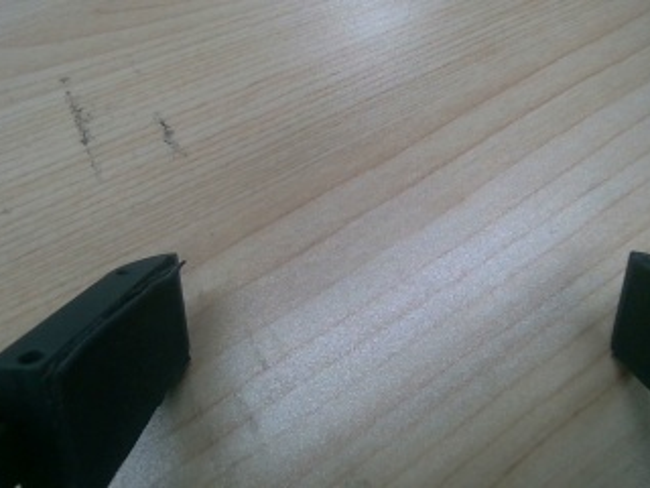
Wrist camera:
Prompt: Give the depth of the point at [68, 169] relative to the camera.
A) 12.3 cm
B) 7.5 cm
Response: A)

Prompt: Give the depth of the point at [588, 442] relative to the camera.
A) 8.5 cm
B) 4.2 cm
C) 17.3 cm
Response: A)

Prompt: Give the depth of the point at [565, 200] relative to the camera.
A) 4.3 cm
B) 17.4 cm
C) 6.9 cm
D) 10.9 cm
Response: D)

